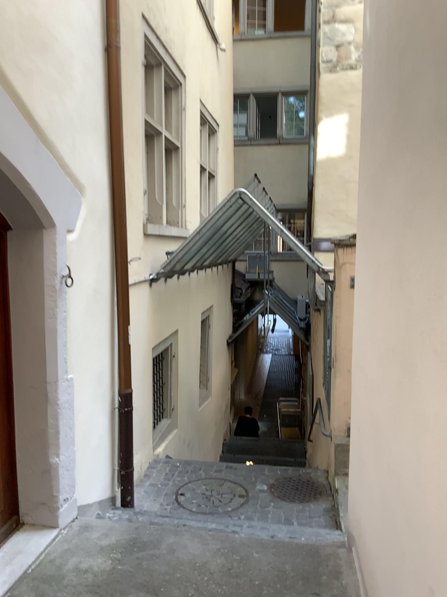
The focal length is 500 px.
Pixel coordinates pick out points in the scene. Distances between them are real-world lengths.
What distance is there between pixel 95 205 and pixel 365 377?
211cm

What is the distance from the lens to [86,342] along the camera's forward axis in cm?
336

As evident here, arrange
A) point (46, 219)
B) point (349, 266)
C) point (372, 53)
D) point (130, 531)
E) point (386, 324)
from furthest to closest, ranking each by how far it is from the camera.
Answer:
point (349, 266)
point (130, 531)
point (46, 219)
point (372, 53)
point (386, 324)

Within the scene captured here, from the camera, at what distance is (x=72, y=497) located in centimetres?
318

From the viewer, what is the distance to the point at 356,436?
2.66 m

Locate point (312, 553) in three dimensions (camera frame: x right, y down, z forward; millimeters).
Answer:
(507, 1481, 2869)

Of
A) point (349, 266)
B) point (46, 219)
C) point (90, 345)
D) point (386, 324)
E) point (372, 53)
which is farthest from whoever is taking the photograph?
point (349, 266)

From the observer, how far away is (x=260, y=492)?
4.62 meters

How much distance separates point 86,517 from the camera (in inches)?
128

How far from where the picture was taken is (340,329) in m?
4.48

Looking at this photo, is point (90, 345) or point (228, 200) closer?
point (90, 345)

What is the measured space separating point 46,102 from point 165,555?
254 centimetres

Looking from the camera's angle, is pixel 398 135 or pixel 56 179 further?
pixel 56 179

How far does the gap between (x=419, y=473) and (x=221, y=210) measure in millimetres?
3752

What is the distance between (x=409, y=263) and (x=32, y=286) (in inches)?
81.6

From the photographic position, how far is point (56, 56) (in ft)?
9.07

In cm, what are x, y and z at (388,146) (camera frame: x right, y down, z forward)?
(67, -61, 201)

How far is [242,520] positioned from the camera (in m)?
3.53

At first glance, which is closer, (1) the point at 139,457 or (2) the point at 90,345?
(2) the point at 90,345

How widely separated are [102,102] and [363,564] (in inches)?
129

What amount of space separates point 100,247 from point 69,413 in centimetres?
114

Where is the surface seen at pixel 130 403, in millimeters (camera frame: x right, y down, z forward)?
(-750, 850, 3951)

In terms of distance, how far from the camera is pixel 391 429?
1.89m
